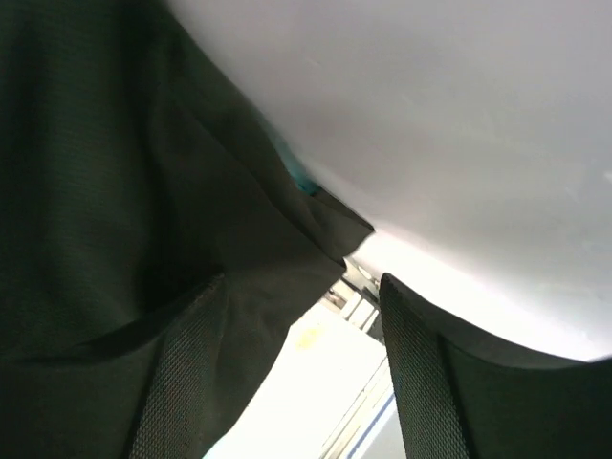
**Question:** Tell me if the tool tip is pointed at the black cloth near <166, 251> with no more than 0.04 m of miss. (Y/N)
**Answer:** N

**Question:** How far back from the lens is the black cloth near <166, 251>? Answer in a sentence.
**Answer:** Along the camera's viewing axis, the black cloth near <166, 251> is 0.138 m out.

